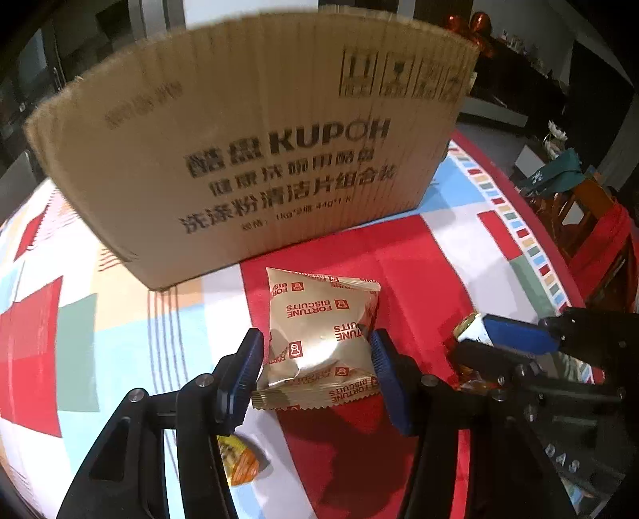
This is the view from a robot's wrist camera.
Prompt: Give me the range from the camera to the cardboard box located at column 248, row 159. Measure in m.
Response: 0.101 m

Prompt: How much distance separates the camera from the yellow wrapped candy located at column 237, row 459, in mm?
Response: 99 mm

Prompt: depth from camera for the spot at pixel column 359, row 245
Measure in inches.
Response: 7.2 in

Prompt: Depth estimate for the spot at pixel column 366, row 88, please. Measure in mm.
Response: 87 mm

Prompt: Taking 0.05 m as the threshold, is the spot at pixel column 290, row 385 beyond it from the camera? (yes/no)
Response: yes

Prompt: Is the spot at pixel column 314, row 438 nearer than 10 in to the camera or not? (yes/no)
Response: yes

